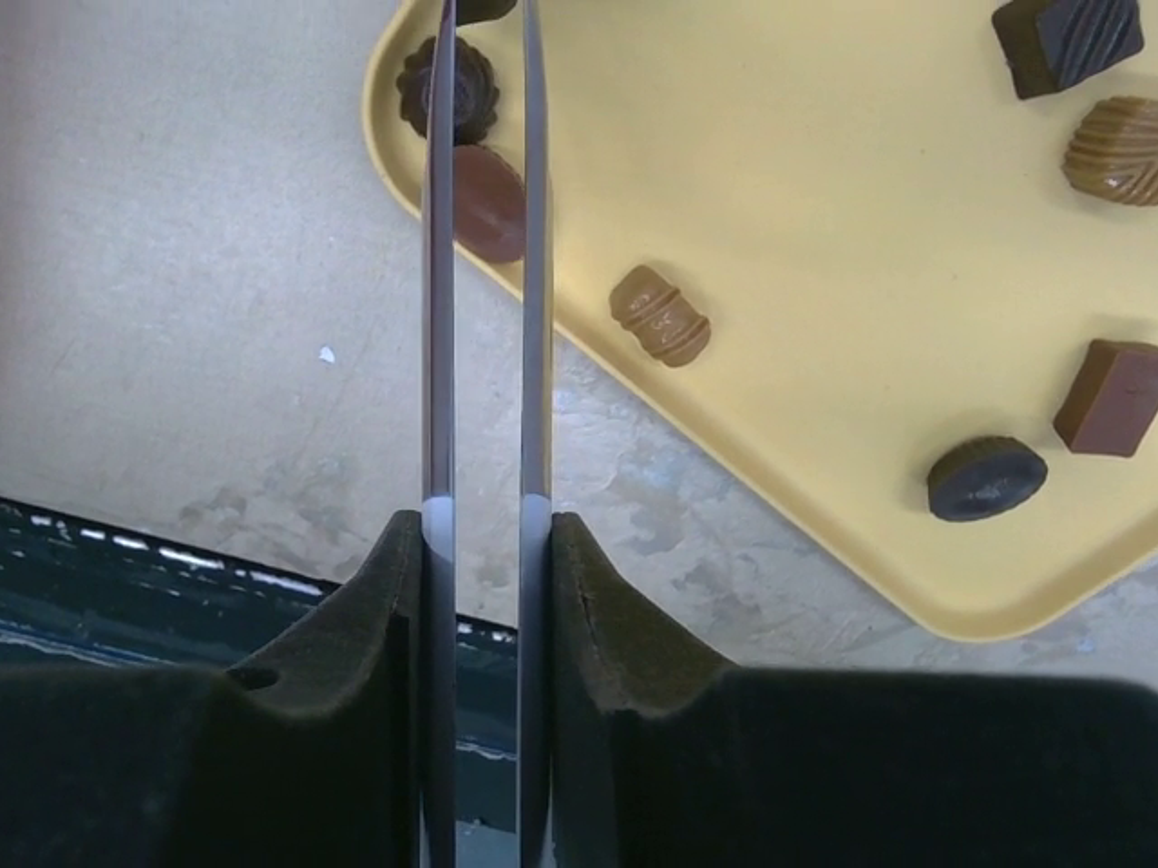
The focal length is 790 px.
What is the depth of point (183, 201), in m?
0.249
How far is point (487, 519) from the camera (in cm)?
30.0
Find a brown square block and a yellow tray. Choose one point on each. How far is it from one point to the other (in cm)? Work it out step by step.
Brown square block: at (1126, 375), depth: about 24.0 cm
Yellow tray: at (807, 158), depth: about 23.1 cm
Gap across the image: about 12.1 cm
Depth gap = 24.0 - 23.1 = 0.9 cm
Total distance = sqrt(gap across the image^2 + depth gap^2) = sqrt(12.1^2 + 0.9^2) = 12.1 cm
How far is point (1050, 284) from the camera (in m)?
0.244
